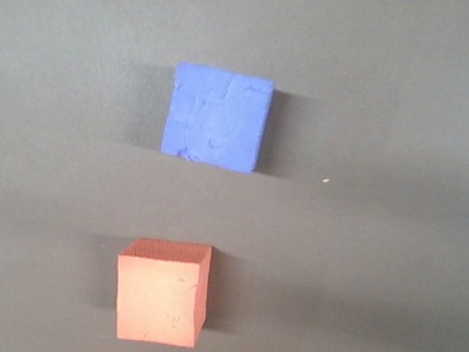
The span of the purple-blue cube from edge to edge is 6 centimetres.
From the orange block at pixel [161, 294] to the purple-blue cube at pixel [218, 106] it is 13 centimetres.
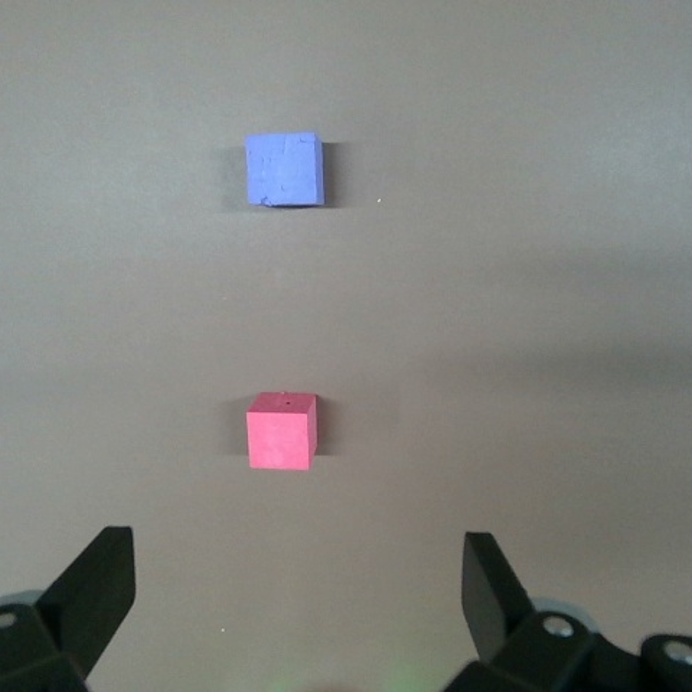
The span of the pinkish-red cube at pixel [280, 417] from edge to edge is 7 centimetres.
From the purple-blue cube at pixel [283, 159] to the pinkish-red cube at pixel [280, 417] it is 23 centimetres.
